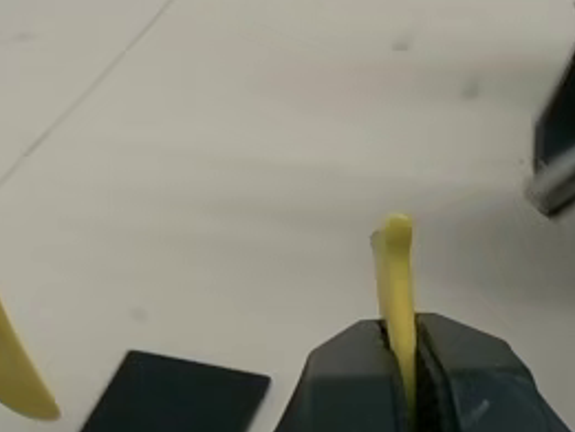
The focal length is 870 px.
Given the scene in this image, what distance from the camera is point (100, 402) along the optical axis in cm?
30.4

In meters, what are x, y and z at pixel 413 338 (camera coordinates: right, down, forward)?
(0.013, 0.012, 0.087)

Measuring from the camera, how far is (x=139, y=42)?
1.671ft

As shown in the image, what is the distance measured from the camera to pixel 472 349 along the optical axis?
0.267ft

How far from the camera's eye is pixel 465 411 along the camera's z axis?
0.071 meters

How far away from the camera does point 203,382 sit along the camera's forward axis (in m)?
0.303

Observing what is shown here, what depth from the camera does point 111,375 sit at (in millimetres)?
317

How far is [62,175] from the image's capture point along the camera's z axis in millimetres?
421

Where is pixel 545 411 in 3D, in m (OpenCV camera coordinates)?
(0.022, 0.017, 0.073)

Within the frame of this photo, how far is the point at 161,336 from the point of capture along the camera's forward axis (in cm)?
32.7

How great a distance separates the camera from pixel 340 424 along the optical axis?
0.071 m
